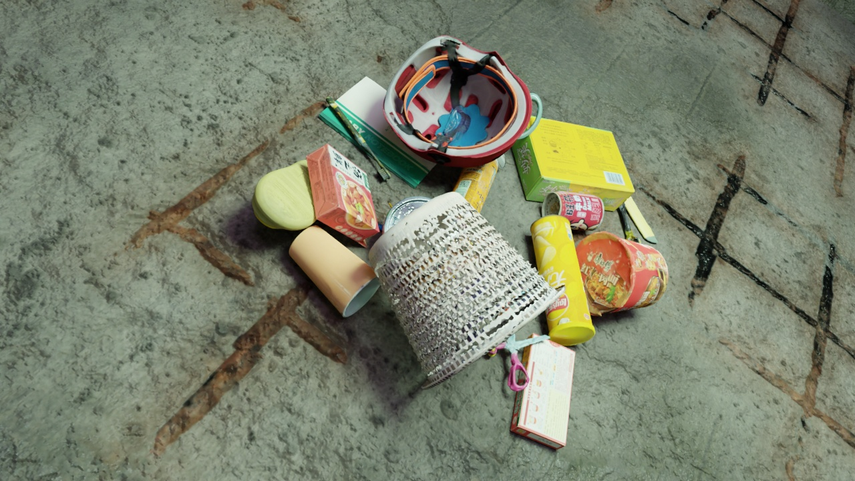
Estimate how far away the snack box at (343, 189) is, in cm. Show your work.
Edge pixels: (331, 146), (352, 239)
Actual span parallel to the image plane ≈ 14.3 cm
Span in pixels = √((352 − 331)² + (239 − 146)²) = 95 px
Focal length ≈ 610 px
Distance from the camera = focal length × actual span ÷ span in pixels = 610 × 14.3 ÷ 95 = 91.8 cm
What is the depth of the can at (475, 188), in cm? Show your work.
Edge pixels: (502, 157), (477, 210)
Actual span parallel to the image plane ≈ 10.1 cm
Span in pixels = √((502 − 477)² + (210 − 157)²) = 59 px
Distance from the camera = focal length × actual span ÷ span in pixels = 610 × 10.1 ÷ 59 = 104.4 cm
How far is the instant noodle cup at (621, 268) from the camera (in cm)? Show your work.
Edge pixels: (580, 271), (668, 271)
Actual span parallel to the image plane ≈ 14.8 cm
Span in pixels = 668 − 580 = 88 px
Distance from the camera = focal length × actual span ÷ span in pixels = 610 × 14.8 ÷ 88 = 102.6 cm
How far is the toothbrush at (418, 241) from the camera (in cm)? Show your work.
Edge pixels: (369, 250), (478, 228)
Actual span parallel to the image plane ≈ 17.7 cm
Span in pixels = √((478 − 369)² + (250 − 228)²) = 111 px
Distance from the camera = focal length × actual span ÷ span in pixels = 610 × 17.7 ÷ 111 = 97.3 cm
